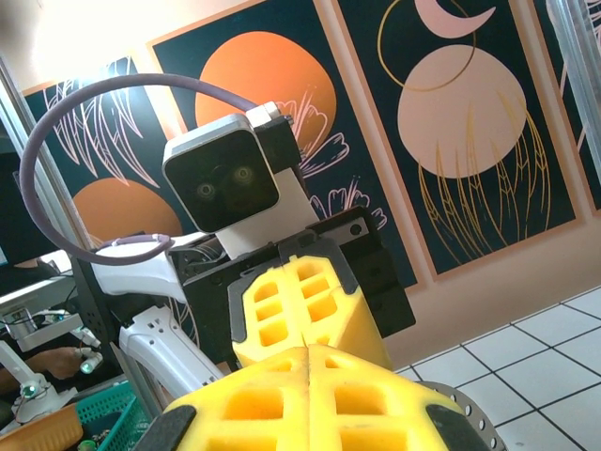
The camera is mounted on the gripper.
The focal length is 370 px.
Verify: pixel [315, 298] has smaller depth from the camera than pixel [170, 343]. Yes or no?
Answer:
Yes
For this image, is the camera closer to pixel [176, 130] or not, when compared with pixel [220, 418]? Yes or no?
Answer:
No
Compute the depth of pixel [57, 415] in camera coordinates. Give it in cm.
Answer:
65.3 centimeters
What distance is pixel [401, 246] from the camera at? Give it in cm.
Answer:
73.9 centimeters
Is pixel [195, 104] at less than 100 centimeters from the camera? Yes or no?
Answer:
Yes
